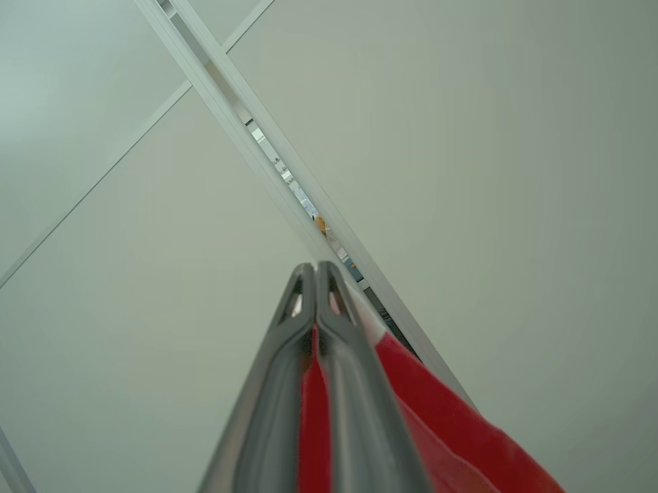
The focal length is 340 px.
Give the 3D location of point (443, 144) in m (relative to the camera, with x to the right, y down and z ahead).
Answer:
(0.180, -0.160, 0.544)

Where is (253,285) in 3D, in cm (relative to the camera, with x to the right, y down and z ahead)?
(-13.6, 7.0, 60.2)

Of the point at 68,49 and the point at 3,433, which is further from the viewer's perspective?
the point at 3,433

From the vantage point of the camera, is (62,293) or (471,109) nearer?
(471,109)

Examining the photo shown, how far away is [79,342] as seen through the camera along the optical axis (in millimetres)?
682

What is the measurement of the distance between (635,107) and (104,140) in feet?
2.840

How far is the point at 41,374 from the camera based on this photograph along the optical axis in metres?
0.710

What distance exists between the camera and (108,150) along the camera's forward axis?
61.4cm

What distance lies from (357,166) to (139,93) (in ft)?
1.393

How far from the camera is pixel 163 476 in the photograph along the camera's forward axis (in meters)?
0.666

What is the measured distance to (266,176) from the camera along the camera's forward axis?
0.570 metres

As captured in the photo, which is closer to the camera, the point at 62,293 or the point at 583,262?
the point at 583,262

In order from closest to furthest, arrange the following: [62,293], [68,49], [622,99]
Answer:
[622,99] < [68,49] < [62,293]

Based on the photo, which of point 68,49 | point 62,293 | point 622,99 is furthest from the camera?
point 62,293

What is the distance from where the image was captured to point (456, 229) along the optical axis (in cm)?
54.9

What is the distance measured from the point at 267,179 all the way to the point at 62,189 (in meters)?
0.442

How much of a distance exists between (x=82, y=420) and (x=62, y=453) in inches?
4.27

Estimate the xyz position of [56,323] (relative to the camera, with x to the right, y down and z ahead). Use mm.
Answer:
(-598, 170, 690)

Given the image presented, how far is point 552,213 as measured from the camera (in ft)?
1.689

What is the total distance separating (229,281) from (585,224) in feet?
1.869

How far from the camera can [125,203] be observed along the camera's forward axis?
2.087 feet

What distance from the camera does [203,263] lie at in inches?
24.31

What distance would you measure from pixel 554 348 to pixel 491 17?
507 mm
